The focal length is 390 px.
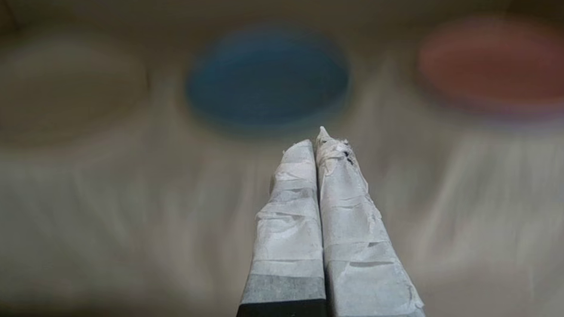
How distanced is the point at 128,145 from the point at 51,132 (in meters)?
0.09

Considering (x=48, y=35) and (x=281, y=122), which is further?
(x=48, y=35)

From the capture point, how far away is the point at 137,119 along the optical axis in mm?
434

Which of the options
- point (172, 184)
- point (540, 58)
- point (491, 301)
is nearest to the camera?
point (172, 184)

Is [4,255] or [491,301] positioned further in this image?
[491,301]

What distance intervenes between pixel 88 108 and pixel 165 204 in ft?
0.51

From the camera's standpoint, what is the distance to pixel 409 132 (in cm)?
41.4

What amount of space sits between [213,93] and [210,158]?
0.294 feet

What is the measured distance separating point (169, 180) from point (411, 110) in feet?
0.88

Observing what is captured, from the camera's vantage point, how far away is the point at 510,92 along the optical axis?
429mm

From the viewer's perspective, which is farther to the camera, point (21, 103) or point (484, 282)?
point (484, 282)

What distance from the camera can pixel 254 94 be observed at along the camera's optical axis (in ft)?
1.48

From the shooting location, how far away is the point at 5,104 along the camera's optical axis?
1.459 feet

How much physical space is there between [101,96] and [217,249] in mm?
229

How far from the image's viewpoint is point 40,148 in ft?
1.30

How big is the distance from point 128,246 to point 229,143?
0.528 feet

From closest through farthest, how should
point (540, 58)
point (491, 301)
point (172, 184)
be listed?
point (172, 184), point (540, 58), point (491, 301)

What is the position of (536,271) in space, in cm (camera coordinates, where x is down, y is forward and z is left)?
(16.2, 54.4, -36.5)

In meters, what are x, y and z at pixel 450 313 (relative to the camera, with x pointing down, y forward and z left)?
(0.259, 0.633, -0.281)

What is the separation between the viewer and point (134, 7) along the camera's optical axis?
598mm

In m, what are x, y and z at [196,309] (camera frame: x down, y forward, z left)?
(0.210, 0.532, 0.117)

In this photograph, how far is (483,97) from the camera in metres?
0.42

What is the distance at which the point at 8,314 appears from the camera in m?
0.53
